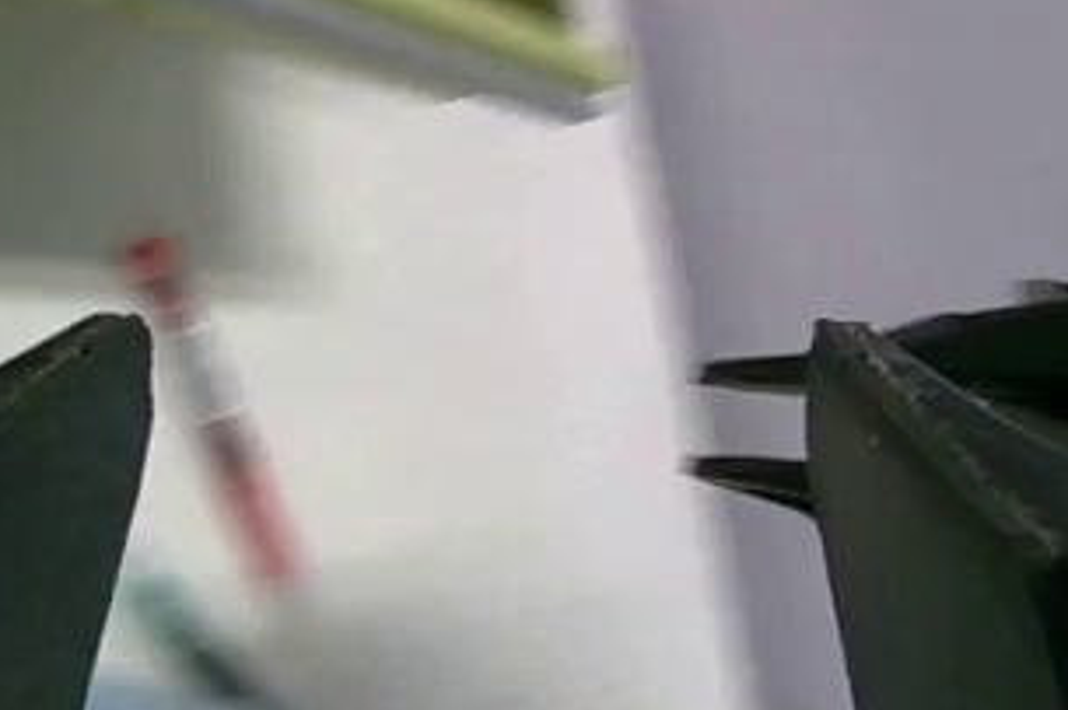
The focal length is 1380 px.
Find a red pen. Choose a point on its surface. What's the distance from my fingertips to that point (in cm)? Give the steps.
Where the fingertips would meet: at (470, 350), depth: about 14.9 cm
Red pen: at (162, 278), depth: about 41.3 cm
Forward = object depth - fingertip depth = 41.3 - 14.9 = 26.4 cm
Right of the fingertips: about -10.2 cm
Down from the fingertips: about 0.8 cm
Straight-line distance = sqrt(forward^2 + right^2 + down^2) = sqrt(26.4^2 + (-10.2)^2 + 0.8^2) = 28.3 cm
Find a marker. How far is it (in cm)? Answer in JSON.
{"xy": [152, 592], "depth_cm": 38.4}
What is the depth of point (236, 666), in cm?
40.5
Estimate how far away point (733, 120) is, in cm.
79.6
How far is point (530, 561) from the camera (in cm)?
56.2
